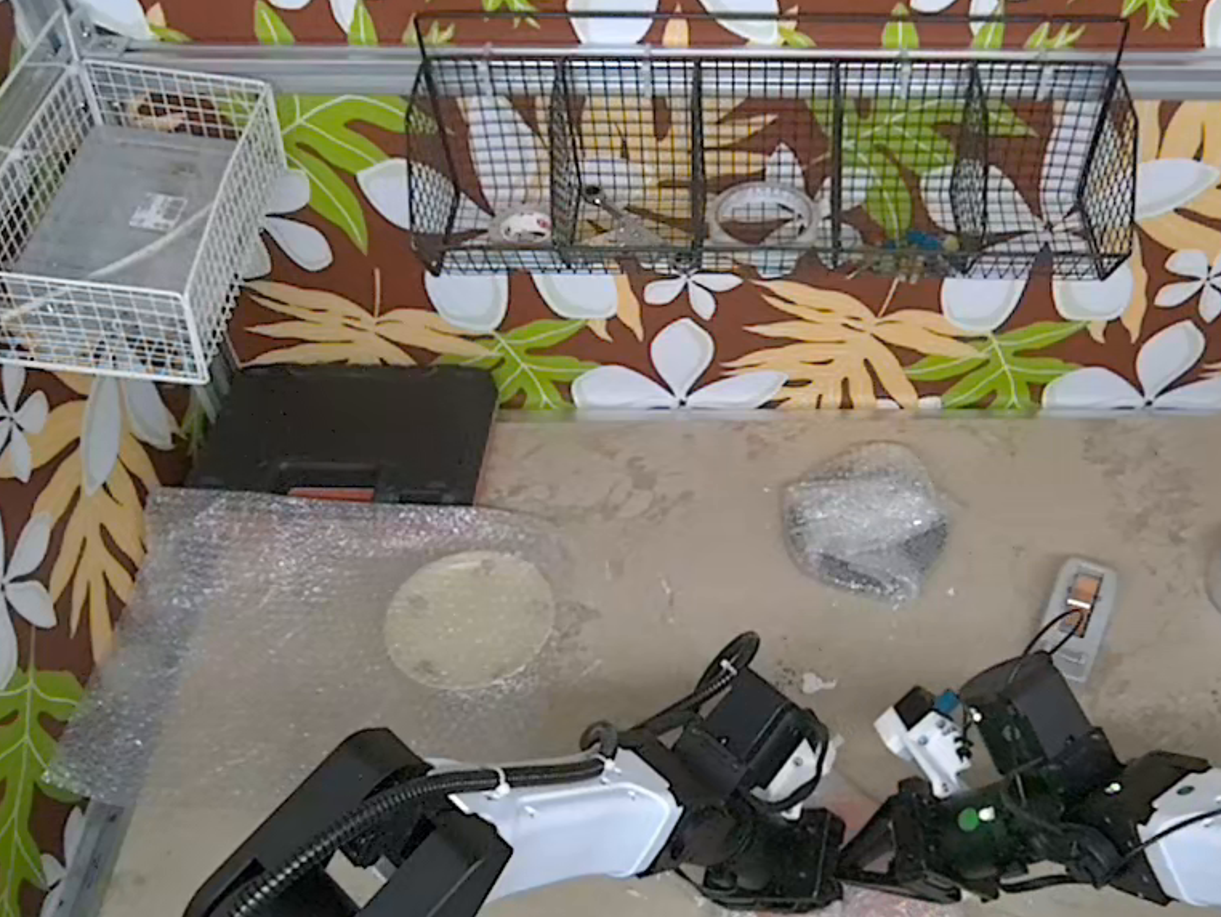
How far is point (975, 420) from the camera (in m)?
1.246
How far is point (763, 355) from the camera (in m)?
1.217
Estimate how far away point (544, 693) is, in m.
1.011
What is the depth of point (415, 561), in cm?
108.6
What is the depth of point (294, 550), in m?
1.086
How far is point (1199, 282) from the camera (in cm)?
114.1
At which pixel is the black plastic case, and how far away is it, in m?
(380, 432), 1.210 m
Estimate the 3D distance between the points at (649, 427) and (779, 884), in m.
0.560
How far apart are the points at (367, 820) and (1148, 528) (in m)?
0.875
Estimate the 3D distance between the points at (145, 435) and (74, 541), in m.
0.142
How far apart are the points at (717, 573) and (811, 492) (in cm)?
12.0
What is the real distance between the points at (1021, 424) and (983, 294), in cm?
16.1
